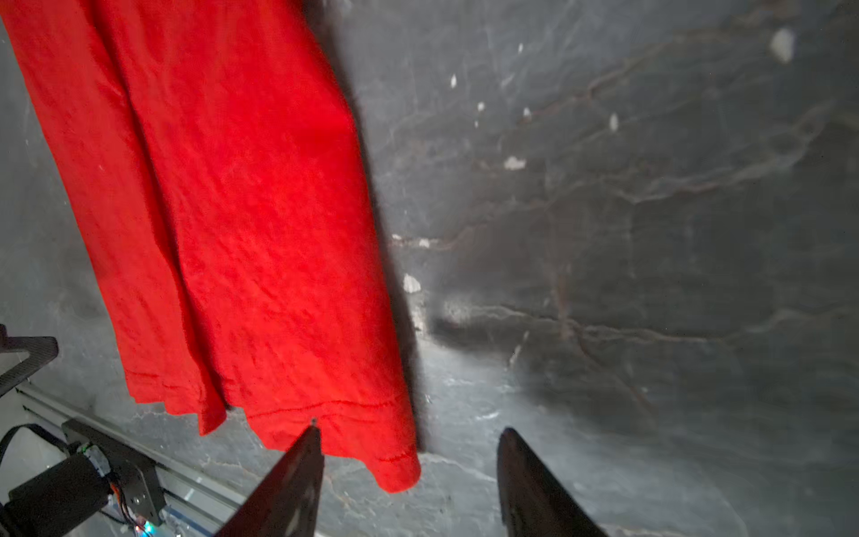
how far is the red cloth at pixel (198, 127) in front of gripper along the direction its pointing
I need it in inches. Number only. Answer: 3.6
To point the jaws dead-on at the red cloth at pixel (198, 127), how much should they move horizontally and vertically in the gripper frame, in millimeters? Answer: left 97, up 79
